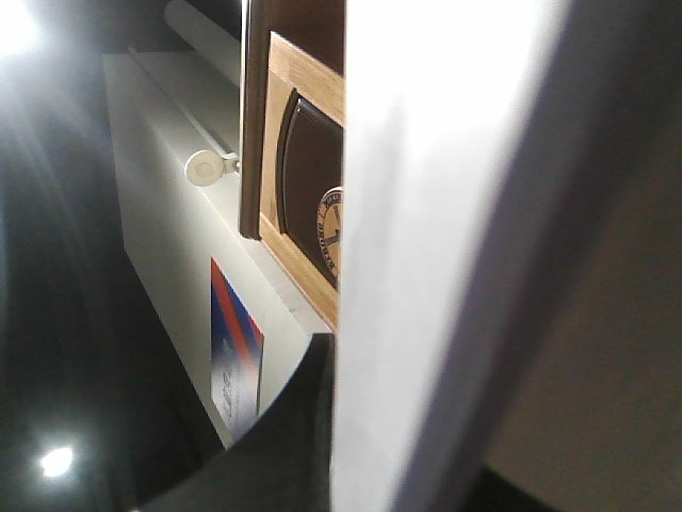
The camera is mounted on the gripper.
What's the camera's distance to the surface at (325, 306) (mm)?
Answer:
986 millimeters.
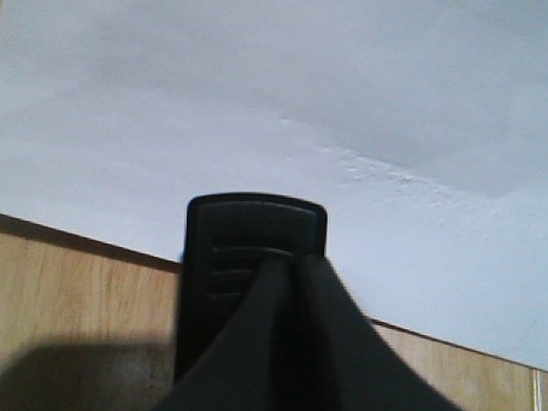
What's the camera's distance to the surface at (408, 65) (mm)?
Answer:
239 millimeters.
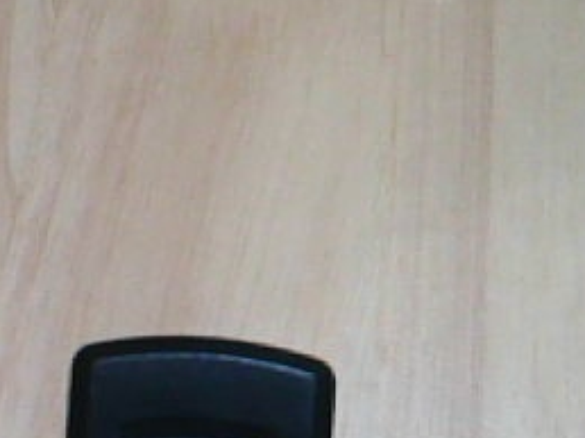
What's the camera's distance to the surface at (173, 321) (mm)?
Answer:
221 millimeters.
